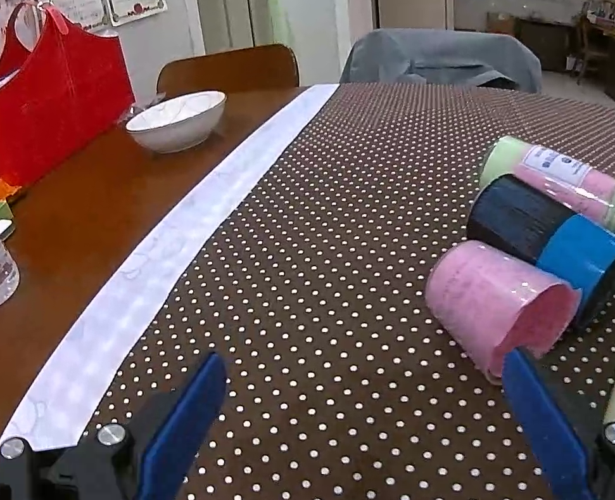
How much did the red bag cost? Can't tell from a photo.
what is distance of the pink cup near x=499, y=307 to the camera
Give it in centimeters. 17.8 cm
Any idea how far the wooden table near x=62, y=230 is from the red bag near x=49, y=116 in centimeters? 38.2 cm
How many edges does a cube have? Twelve edges.
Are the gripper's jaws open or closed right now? They are open.
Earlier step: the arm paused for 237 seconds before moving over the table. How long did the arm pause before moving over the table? The arm paused for 237 seconds.
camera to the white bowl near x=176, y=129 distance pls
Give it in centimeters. 52.9 cm
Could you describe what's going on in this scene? A gripper with blue-lined jaws is over a table partly covered by a brown cloth with white dots. Colorful cylindrical objects lie on the right, while a pale bowl and a red bag sit on the bare wood to the left. Chairs stand behind the table, one with a grey cloth draped over it.
